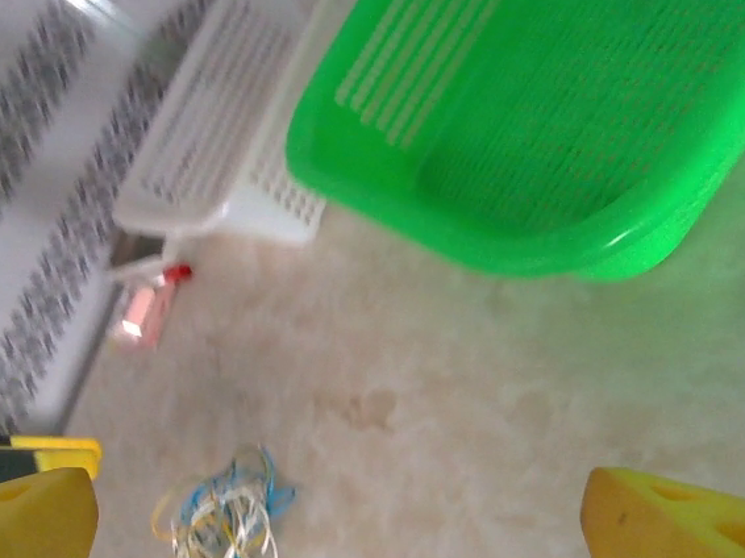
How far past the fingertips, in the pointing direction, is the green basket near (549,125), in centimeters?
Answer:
Approximately 26.3 centimeters.
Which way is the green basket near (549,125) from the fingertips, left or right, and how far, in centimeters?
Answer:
From here, 13.2 centimeters right.
